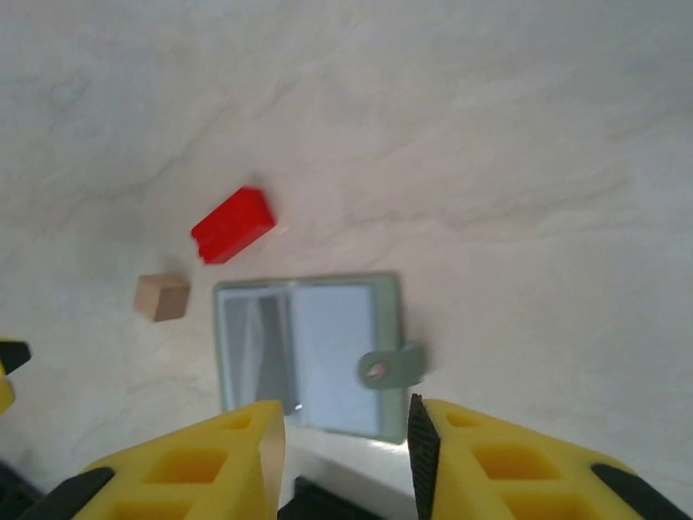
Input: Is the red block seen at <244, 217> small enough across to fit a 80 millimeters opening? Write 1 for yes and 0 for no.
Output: 1
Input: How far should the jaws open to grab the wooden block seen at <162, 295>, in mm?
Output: approx. 41 millimeters
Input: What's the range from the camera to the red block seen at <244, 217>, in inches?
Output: approx. 11.8 inches
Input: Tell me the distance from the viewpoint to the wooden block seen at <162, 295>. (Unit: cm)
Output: approx. 33.6 centimeters
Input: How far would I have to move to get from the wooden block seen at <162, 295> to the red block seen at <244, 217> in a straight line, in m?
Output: approx. 0.101 meters
